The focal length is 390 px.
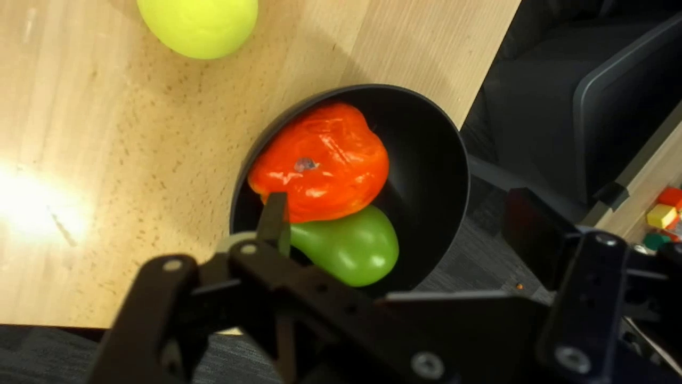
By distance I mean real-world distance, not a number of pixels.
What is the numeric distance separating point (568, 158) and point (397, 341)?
4.171 ft

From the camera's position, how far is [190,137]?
258mm

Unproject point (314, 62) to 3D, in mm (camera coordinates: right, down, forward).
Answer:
(-20, -91, 270)

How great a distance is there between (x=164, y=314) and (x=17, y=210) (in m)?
0.22

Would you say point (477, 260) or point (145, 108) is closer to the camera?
point (145, 108)

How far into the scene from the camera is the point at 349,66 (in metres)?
0.28

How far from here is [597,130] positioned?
1074 millimetres

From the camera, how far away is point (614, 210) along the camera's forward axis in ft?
2.58

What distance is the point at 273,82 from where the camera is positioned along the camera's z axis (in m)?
0.27

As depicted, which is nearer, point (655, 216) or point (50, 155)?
point (50, 155)

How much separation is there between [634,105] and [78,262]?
1.33 meters

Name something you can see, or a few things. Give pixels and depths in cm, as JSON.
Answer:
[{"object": "bell pepper", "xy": [330, 160], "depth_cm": 22.5}]

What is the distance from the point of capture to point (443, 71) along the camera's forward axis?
1.026 ft

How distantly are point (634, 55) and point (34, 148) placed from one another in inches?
50.10

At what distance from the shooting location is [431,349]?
0.07 metres

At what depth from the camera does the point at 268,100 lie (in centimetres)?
26.8

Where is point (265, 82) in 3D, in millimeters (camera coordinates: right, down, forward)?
(-52, -75, 263)

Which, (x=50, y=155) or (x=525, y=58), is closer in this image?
(x=50, y=155)
